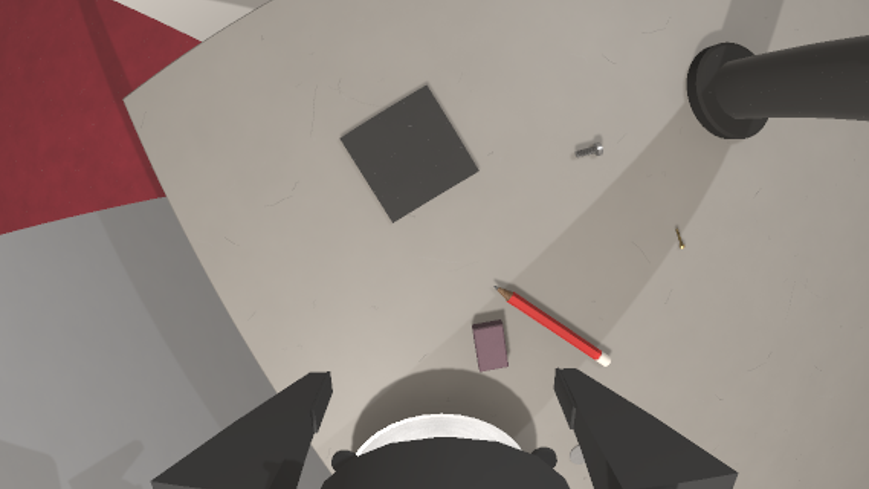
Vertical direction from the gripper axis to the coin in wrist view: down
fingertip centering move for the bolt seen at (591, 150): right: 12.5 centimetres; up: 6.2 centimetres
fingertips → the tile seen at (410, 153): 27.0 centimetres
